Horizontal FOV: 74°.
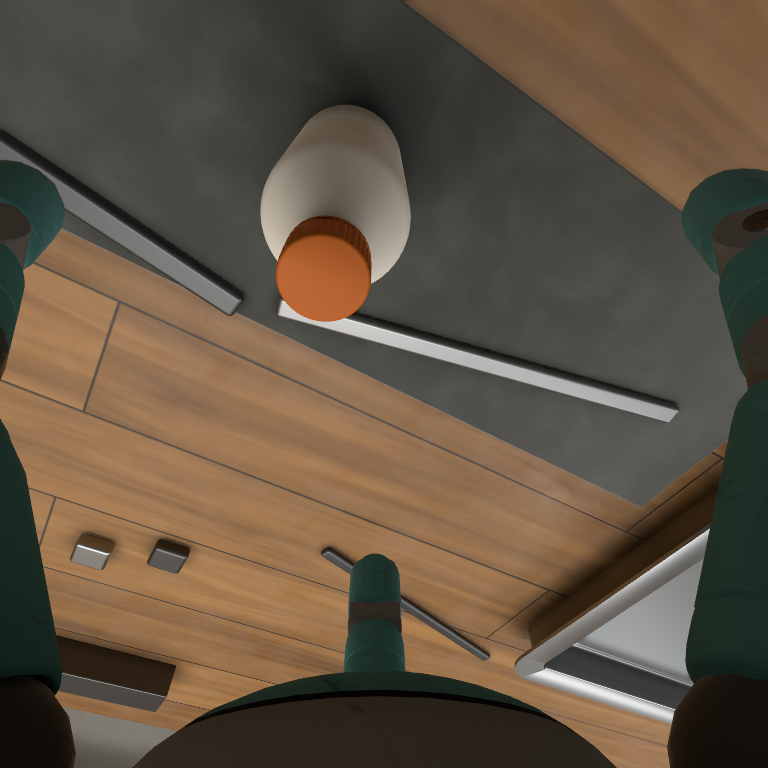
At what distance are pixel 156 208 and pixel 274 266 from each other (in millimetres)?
82

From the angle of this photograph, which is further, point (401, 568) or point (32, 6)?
point (401, 568)

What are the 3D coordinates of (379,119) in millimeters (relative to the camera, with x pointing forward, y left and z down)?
(291, 3, -151)

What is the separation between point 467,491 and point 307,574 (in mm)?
210

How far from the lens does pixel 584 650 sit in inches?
25.37

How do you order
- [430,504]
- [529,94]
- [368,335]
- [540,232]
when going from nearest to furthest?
[529,94]
[540,232]
[368,335]
[430,504]

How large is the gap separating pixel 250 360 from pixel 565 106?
27.8cm

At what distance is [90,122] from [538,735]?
374 mm

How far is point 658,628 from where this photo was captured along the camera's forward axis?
62.2 cm

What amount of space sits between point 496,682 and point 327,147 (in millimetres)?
745

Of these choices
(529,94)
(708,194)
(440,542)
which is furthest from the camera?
(440,542)

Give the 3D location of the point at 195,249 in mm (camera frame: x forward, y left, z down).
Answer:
(348, 129, -92)

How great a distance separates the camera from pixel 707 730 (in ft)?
0.176

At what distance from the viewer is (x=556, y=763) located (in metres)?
0.029

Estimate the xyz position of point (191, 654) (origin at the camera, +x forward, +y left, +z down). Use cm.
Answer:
(66.0, 25.0, 35.1)

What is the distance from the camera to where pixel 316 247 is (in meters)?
0.164

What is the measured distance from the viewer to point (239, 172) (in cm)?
32.0

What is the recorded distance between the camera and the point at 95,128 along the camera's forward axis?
0.305 metres

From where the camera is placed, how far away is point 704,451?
0.461m

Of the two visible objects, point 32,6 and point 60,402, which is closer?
point 32,6

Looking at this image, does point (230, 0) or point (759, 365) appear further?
point (230, 0)

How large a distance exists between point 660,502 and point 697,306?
0.720ft

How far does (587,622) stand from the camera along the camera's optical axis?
536 mm
